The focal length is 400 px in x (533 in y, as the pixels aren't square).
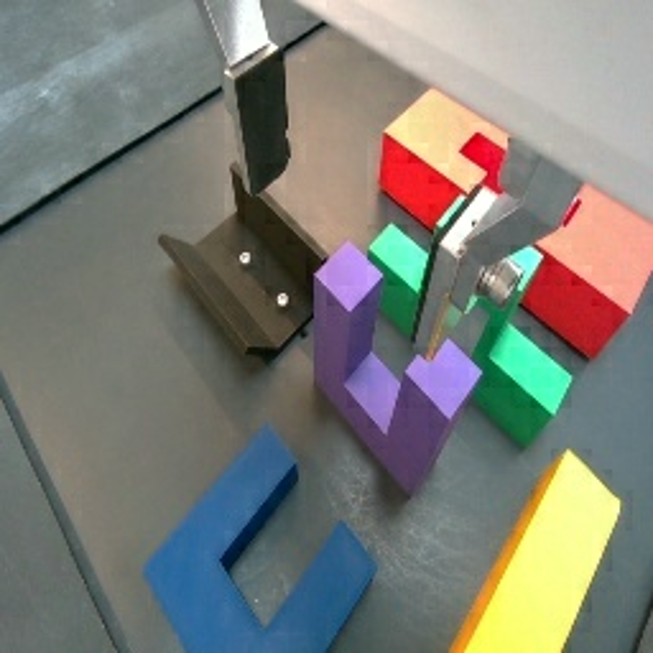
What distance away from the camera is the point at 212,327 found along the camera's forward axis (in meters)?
0.342

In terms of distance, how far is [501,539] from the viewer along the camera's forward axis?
27.0 cm

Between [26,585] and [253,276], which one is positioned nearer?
[26,585]

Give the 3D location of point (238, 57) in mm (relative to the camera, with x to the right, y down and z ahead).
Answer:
(-25, -61, 120)

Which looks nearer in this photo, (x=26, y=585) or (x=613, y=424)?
(x=26, y=585)

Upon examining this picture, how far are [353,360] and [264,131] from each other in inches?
6.25

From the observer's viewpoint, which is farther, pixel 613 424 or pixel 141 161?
pixel 141 161

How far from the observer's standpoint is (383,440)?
0.272 metres

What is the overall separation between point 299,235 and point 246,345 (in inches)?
3.23

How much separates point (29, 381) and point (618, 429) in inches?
18.36

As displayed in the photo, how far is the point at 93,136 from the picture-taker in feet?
1.384

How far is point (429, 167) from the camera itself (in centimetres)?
35.5

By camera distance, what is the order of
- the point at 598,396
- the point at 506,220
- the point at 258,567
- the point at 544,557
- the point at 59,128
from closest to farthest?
the point at 506,220
the point at 544,557
the point at 258,567
the point at 598,396
the point at 59,128

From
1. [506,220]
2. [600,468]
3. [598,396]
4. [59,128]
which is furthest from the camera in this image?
[59,128]

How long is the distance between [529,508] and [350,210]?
252mm

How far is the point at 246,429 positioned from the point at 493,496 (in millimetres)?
184

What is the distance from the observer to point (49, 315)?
34.6 cm

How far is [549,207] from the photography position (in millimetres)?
87

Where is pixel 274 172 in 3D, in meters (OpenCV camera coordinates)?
(-0.016, -0.042, 0.145)

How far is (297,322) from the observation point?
33.7 centimetres

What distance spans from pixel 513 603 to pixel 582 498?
0.070 meters

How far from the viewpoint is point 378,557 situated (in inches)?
10.42

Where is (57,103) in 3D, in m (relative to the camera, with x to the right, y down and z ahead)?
(-0.270, -0.172, 0.406)
